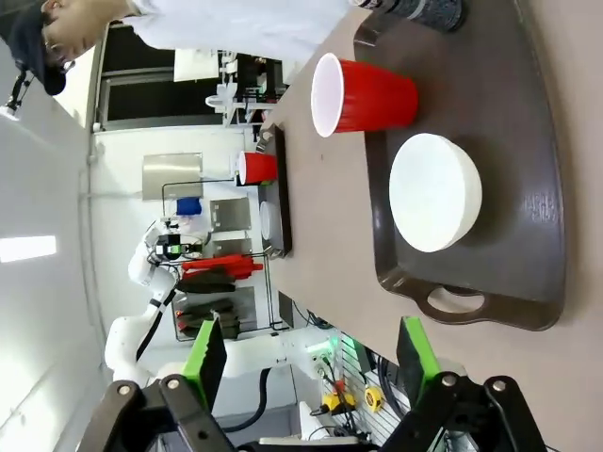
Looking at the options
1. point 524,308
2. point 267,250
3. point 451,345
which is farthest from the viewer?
point 267,250

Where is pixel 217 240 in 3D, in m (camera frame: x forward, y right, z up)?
(4.298, -1.142, -0.092)

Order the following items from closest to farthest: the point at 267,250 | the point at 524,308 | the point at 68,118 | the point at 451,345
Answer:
1. the point at 524,308
2. the point at 451,345
3. the point at 267,250
4. the point at 68,118

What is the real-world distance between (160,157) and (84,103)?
4.054ft

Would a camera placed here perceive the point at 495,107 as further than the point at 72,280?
No

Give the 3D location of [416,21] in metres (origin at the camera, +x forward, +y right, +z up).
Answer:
(0.285, 0.111, 0.213)

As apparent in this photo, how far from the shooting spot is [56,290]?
2.81m

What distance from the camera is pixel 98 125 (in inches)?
140.02

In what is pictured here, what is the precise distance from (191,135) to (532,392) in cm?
426.8

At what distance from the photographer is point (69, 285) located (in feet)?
10.04

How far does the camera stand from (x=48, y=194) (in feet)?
9.18

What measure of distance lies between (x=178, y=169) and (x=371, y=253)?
3887 mm

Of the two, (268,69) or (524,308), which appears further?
(268,69)

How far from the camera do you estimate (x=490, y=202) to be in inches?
11.54

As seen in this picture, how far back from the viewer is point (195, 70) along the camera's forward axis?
262.0cm

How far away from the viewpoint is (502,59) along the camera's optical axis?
0.25m

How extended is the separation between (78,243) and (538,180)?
415.8cm

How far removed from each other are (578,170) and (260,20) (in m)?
0.63

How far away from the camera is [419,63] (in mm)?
361

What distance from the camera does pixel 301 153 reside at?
800mm

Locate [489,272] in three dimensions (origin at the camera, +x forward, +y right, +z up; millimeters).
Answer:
(301, 179, -38)

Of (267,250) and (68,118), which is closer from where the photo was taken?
(267,250)

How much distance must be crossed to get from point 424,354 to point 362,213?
447mm
